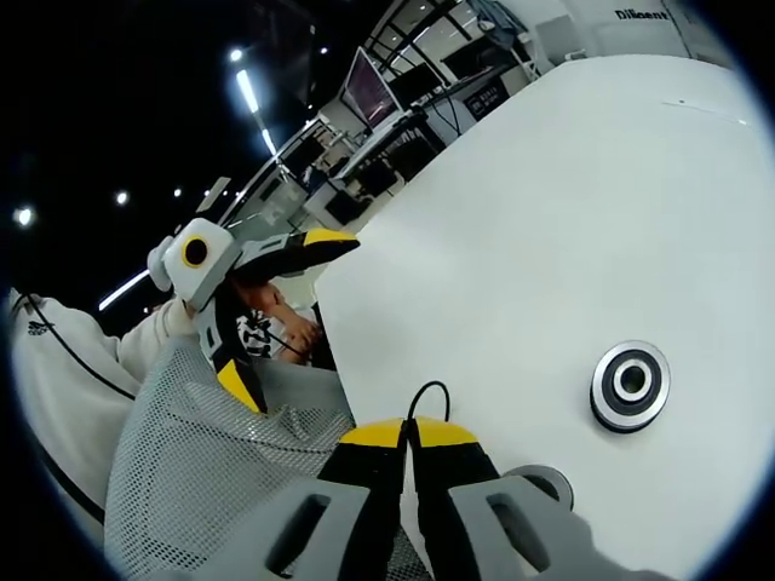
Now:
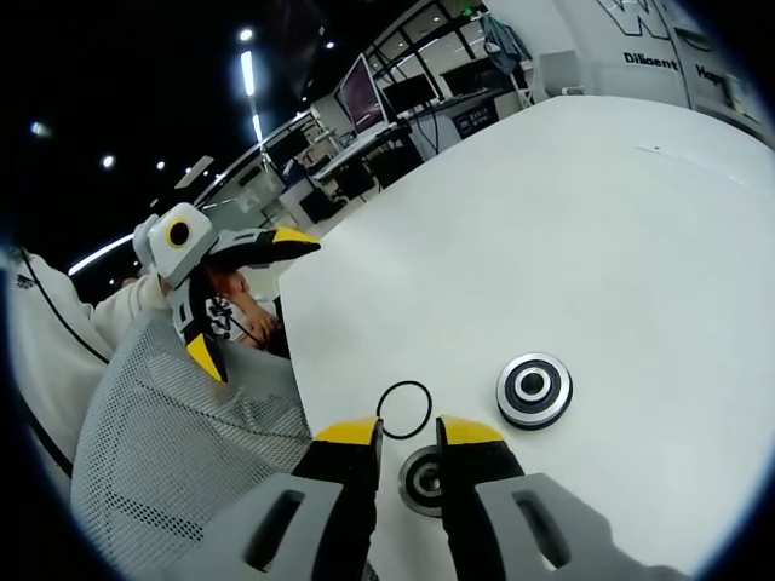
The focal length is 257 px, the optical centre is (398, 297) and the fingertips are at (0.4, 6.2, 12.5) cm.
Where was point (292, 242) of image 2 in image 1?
[326, 243]
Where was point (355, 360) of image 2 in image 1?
[412, 366]
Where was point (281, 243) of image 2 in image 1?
[313, 246]
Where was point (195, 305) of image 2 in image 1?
[223, 327]
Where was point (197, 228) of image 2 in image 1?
[216, 243]
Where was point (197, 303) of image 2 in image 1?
[226, 324]
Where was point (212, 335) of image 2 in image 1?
[245, 359]
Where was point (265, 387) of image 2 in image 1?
[311, 404]
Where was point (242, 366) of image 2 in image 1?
[282, 383]
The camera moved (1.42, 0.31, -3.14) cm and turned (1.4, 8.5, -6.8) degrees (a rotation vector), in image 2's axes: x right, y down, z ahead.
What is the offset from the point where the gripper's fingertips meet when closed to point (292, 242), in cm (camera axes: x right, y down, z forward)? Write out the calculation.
Same point in image 1: (326, 243)
Lens distortion: small
Without the rotation = (326, 243) rotated by (-1.4, -8.5, 6.8) degrees = (290, 236)
Shift in y = 236 - 242 = -6 px, too small to triangulate
Estimated depth ≈ 22.1 cm
Right of the camera ≈ -9.9 cm
Down from the camera ≈ -5.1 cm
Offset = (right, down, depth) - fingertips = (-9.9, -5.1, 22.1) - (0.4, 6.2, 12.5) = (-10.3, -11.3, 9.6) cm
Would the fingertips close on that exact spot? no
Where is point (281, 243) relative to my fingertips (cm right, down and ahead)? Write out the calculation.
Same point in image 1: (313, 246)
Lens distortion: small
Without the rotation = (313, 246) rotated by (-1.4, -8.5, 6.8) degrees = (276, 237)
Shift in y = 237 - 243 = -6 px, too small to triangulate
Estimated depth ≈ 22.2 cm
Right of the camera ≈ -11.1 cm
Down from the camera ≈ -5.1 cm
Offset = (right, down, depth) - fingertips = (-11.1, -5.1, 22.2) - (0.4, 6.2, 12.5) = (-11.5, -11.3, 9.7) cm
Would the fingertips close on that exact spot? no
